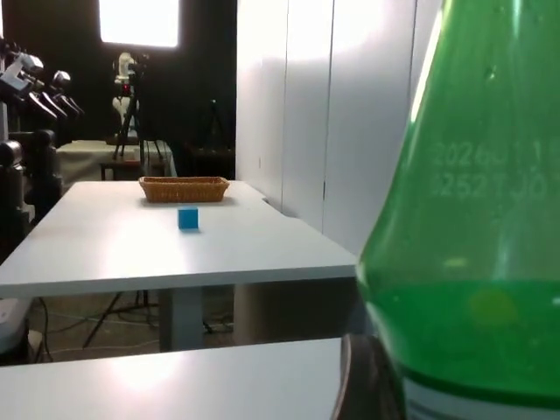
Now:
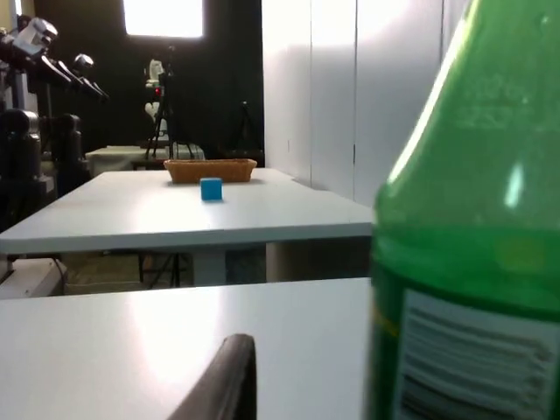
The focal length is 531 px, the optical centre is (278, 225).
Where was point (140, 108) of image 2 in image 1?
[108, 104]
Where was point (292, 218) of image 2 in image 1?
[267, 256]
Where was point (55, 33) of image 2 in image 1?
[41, 66]
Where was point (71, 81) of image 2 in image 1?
[56, 116]
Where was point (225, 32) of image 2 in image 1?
[196, 31]
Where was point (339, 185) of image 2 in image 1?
[309, 214]
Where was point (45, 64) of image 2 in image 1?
[32, 100]
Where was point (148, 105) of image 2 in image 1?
[116, 100]
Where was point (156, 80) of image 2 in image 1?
[125, 77]
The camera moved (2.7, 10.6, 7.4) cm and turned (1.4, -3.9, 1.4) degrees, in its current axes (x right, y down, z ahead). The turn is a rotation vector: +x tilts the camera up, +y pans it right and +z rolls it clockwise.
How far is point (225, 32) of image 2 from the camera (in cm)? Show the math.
Same point in image 1: (196, 31)
Lens distortion: small
With the camera's turn undone = (196, 31) rotated by (-1.4, 3.9, -1.4) degrees = (229, 49)
Parallax in y = 49 - 32 = 17 px
Pixels from centre = 49 - 225 = -176 px
Depth = (focal length · move down - pixels from centre · move ahead) / parallax = (531 · 10.6 - (-176) · 7.4) / 17 = (5628.6 - (-1302.4)) / 17 = 6931 / 17 = 407.7 cm
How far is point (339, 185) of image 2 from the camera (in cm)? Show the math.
Same point in image 1: (309, 214)
Lens distortion: small
With the camera's turn undone = (309, 214) rotated by (-1.4, 3.9, -1.4) degrees = (345, 226)
Parallax in y = 226 - 185 = 41 px
Pixels from centre = 226 - 225 = 1 px
Depth = (focal length · move down - pixels from centre · move ahead) / parallax = (531 · 10.6 - 1 · 7.4) / 41 = (5628.6 - 7.4) / 41 = 5621.2 / 41 = 137.1 cm
